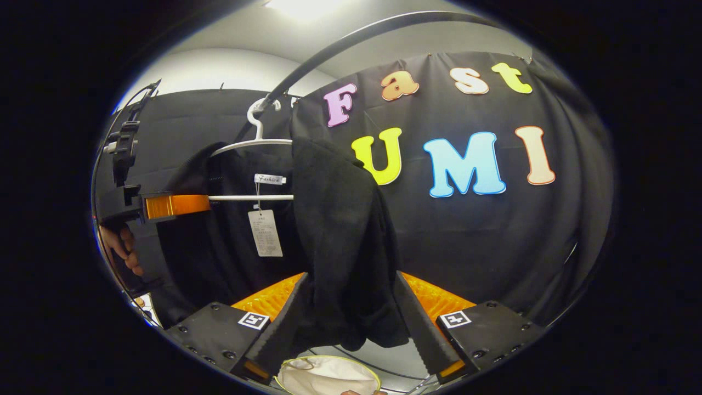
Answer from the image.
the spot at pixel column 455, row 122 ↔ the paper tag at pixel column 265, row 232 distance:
94.2 cm
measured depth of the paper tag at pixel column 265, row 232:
27.5 cm
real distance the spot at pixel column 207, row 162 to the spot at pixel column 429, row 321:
35.1 cm
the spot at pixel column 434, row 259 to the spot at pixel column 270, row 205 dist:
77.0 cm
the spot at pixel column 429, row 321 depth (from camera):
6.5 cm
